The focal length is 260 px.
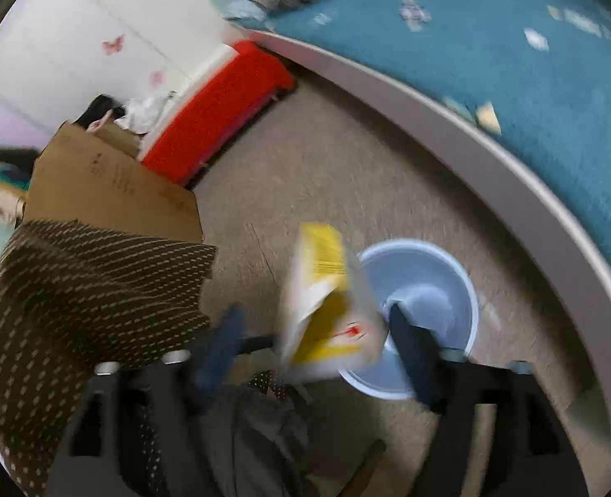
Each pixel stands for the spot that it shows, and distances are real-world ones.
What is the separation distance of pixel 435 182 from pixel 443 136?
1.229 ft

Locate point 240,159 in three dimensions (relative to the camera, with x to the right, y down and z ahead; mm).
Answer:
(-310, -420, 1137)

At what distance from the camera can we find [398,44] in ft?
0.98

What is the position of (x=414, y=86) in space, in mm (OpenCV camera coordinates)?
(150, -225, 281)

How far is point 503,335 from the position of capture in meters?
0.44

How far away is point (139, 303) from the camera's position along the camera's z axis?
0.24 metres

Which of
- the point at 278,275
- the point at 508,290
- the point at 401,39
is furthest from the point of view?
the point at 278,275

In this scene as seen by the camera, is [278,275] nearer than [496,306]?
No

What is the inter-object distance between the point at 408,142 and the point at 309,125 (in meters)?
0.44

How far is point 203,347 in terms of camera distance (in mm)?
79

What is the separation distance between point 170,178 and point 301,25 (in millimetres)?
984

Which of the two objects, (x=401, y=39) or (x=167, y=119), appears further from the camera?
(x=167, y=119)

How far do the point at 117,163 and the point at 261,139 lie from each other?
2.227ft

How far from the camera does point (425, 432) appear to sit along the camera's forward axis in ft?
1.52

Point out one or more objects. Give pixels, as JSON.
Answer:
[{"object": "blurred yellow-and-white cardboard box", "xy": [325, 304]}]

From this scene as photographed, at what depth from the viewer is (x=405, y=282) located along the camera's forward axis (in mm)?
556

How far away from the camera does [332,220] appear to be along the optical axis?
783 mm

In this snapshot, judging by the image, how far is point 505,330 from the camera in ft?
1.45
